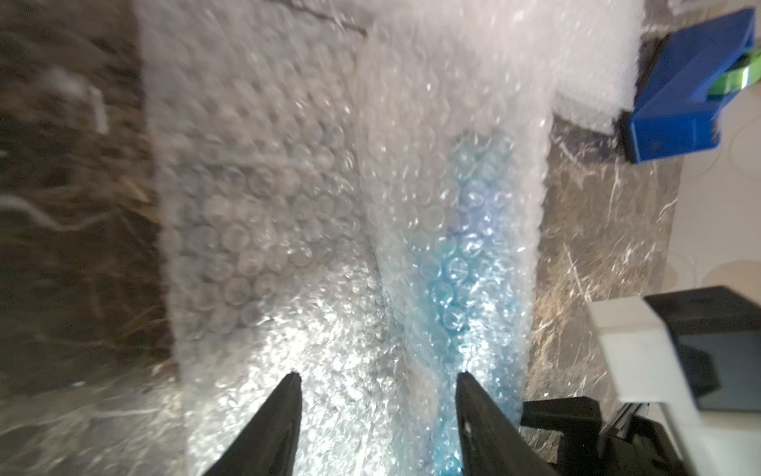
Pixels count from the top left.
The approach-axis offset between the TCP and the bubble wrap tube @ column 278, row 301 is 1.2 in.
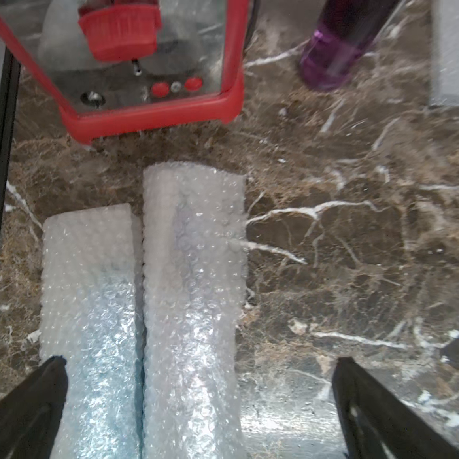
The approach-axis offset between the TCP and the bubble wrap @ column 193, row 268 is 3.6 in.
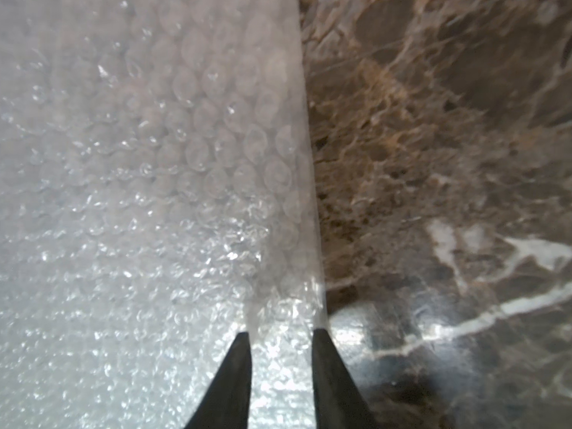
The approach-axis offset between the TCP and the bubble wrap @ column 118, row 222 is 1.0 in.
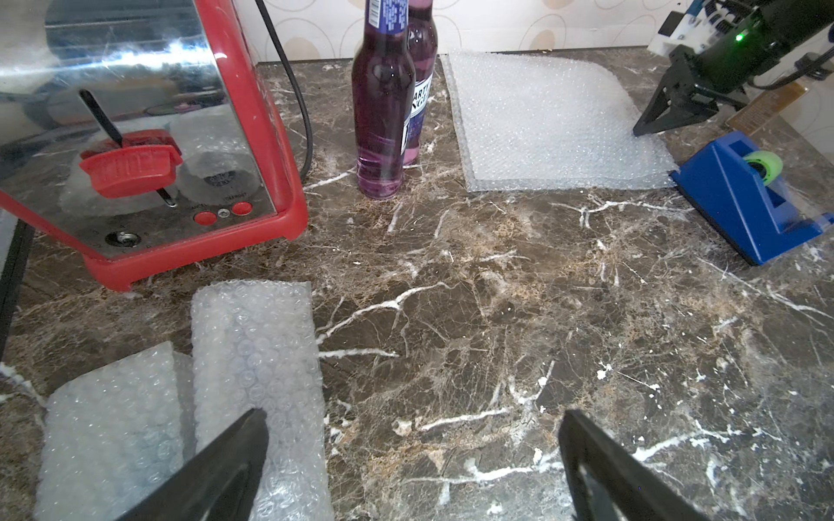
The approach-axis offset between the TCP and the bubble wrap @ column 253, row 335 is 3.7 in.
